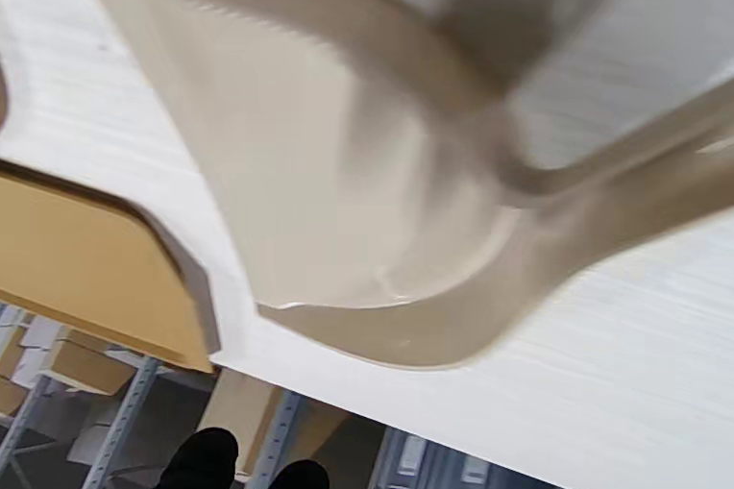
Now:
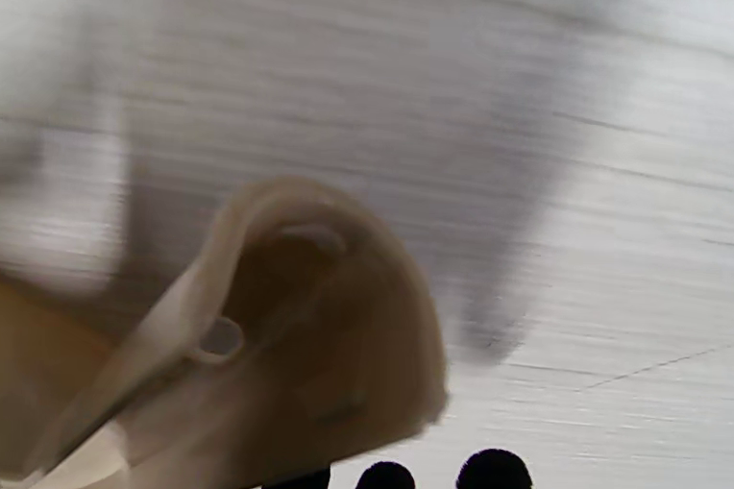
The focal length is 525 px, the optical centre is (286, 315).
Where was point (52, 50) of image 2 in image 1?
out of view
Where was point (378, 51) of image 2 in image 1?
out of view
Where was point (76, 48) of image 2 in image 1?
out of view
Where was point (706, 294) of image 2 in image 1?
out of view
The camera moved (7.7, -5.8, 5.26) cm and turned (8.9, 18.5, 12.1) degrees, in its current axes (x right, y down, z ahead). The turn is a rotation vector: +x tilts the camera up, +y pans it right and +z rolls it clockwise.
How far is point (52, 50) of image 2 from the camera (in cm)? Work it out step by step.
Match in image 1: out of view, so can't triangulate
Depth by eye: about 8.9 cm
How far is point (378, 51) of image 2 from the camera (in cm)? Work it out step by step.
Match in image 1: out of view, so can't triangulate
Depth by eye: about 8.7 cm
